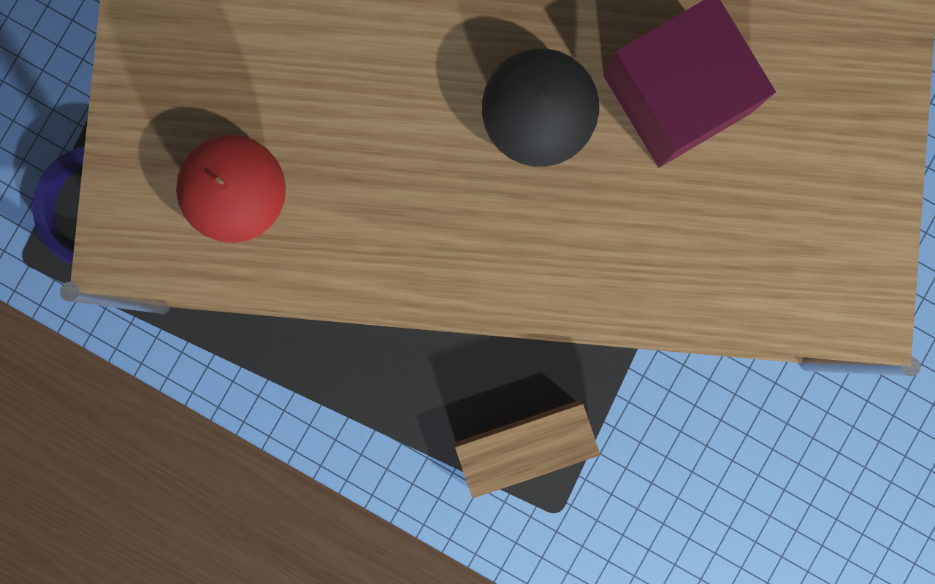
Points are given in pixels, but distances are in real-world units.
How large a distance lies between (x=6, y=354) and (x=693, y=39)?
49.83 inches

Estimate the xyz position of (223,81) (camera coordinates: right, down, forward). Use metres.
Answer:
(-0.146, -0.125, 0.759)

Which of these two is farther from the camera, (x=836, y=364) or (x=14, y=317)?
(x=14, y=317)

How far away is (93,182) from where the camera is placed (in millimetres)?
756

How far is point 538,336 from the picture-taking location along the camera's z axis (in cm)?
97.4

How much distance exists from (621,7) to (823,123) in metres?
0.14

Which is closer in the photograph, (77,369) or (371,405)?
(371,405)

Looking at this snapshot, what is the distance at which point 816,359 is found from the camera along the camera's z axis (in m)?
0.94

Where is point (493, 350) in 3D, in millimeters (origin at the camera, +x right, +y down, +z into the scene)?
(20, 45, 980)

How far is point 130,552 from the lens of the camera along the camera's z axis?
1.69 m

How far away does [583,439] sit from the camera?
919 mm

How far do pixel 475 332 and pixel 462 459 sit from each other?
0.11m

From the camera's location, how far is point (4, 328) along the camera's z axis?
170.1 centimetres

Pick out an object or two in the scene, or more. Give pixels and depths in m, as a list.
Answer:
- block [527,449]: 0.919 m

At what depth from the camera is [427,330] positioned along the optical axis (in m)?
0.98

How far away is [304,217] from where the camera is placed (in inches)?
29.72

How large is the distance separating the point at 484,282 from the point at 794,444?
0.35 metres
